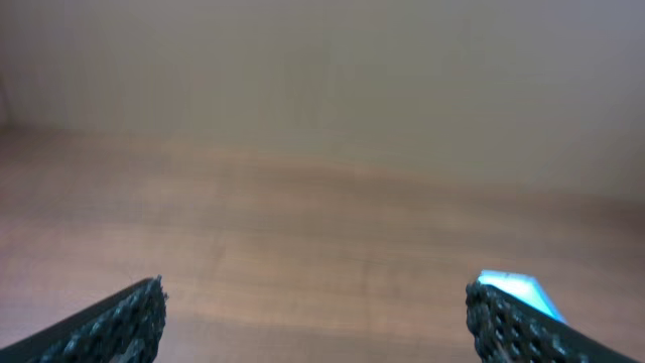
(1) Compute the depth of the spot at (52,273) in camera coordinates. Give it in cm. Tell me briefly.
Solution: The camera depth at the spot at (52,273) is 32.4 centimeters.
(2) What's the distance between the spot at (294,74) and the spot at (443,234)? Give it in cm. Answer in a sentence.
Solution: Going straight from the spot at (294,74) to the spot at (443,234) covers 36.6 centimeters.
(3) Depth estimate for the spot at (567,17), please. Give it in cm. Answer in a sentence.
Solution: The spot at (567,17) lies at roughly 53.4 centimeters from the camera.
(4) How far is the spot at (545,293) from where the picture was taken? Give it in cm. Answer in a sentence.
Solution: Relative to the camera, the spot at (545,293) sits at a depth of 40.1 centimeters.
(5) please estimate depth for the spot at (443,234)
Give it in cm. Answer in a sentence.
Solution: Seen from the camera, the spot at (443,234) lies at a depth of 49.0 centimeters.
